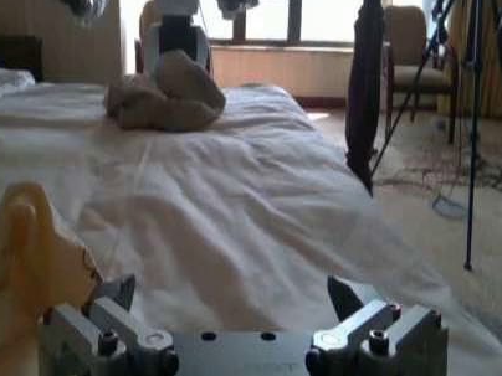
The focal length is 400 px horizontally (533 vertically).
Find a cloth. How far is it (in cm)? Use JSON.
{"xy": [138, 96], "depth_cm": 111.5}
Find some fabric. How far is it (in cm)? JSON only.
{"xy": [232, 217], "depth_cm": 60.5}
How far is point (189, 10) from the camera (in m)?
1.762
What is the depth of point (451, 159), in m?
2.867
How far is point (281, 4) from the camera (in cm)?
450.9
